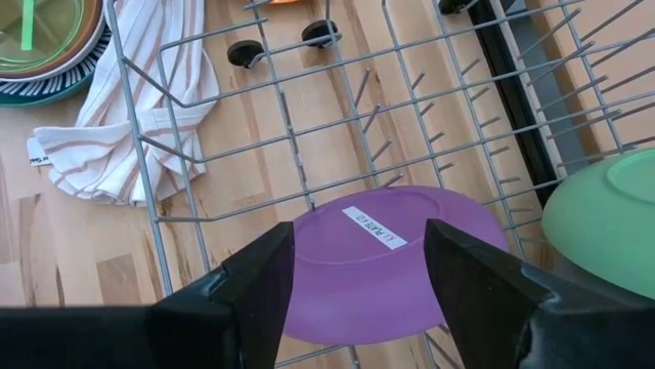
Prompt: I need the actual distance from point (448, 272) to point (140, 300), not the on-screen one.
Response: 16.2 inches

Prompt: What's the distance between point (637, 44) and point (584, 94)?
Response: 4.0 inches

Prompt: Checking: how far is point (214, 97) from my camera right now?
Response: 15.8 inches

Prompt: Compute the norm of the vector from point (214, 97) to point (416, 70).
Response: 10.1 inches

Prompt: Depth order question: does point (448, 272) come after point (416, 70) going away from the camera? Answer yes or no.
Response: No

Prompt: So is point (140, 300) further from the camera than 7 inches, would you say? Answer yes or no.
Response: Yes

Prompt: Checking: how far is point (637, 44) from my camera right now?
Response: 16.9 inches

